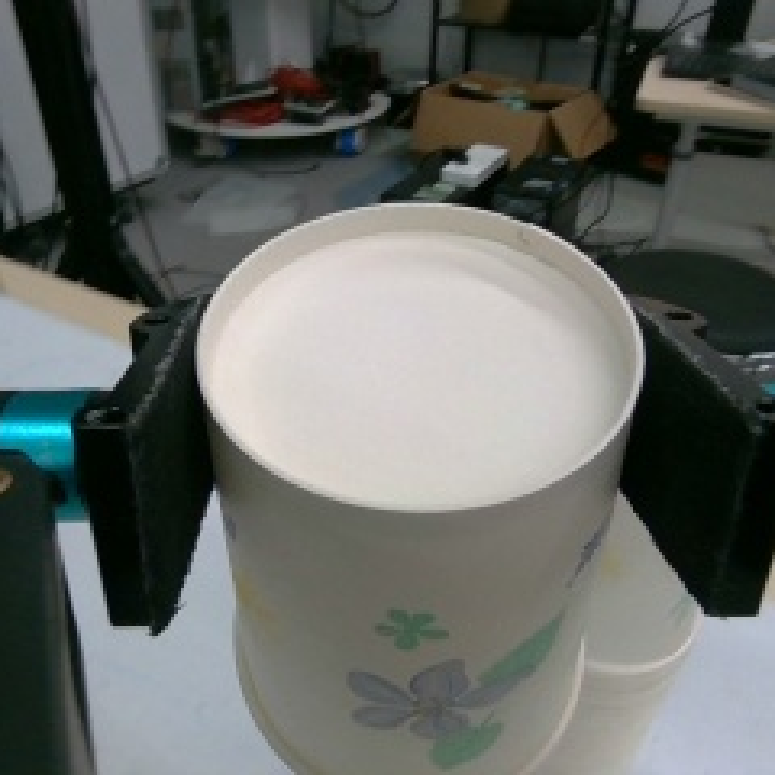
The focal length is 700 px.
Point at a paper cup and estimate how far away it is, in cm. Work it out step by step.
Position in the image: (418, 337)
Endpoints: (221, 489), (615, 489)
Apparent size = 615 − 221 = 394 px
Physical size ≈ 5.1 cm
Depth = focal length × physical size ÷ apparent size = 700 × 5.1 ÷ 394 = 9.1 cm
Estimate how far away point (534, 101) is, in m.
2.571
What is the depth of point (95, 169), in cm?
139.6
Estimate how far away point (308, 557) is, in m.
0.085
